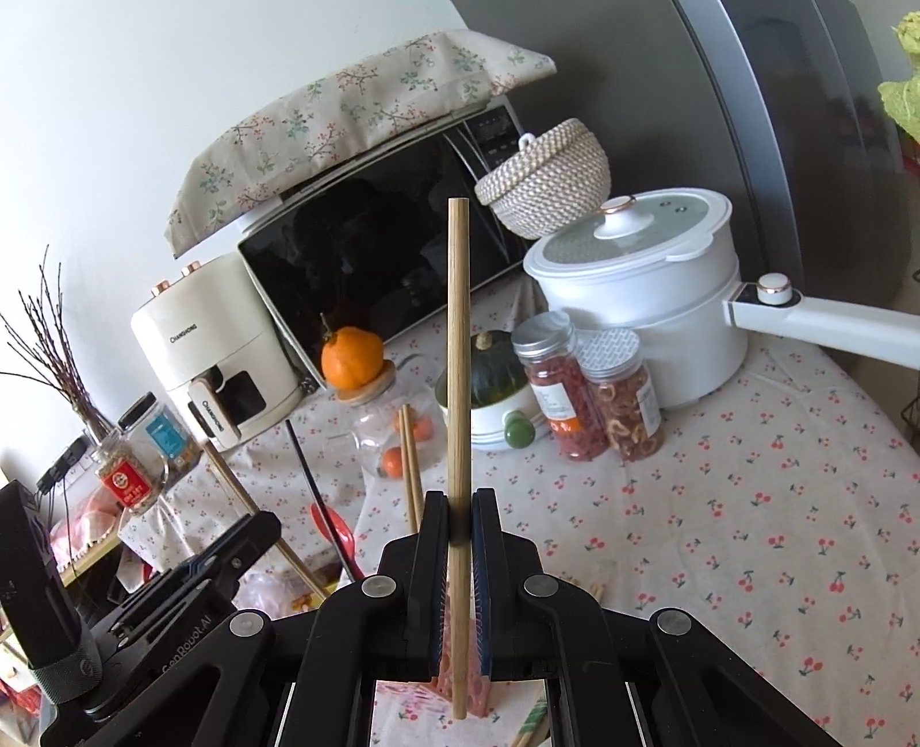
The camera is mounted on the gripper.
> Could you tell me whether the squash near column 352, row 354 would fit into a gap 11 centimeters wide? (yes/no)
yes
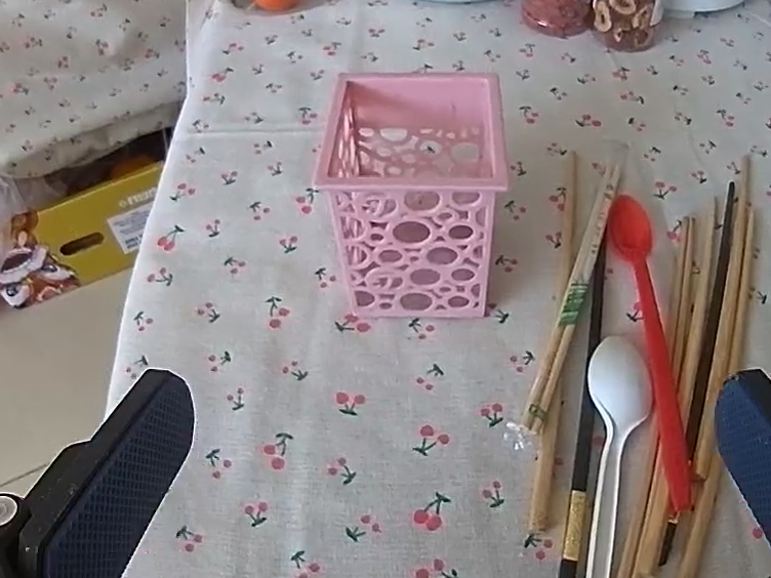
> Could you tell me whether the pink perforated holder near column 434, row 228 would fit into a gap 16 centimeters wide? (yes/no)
yes
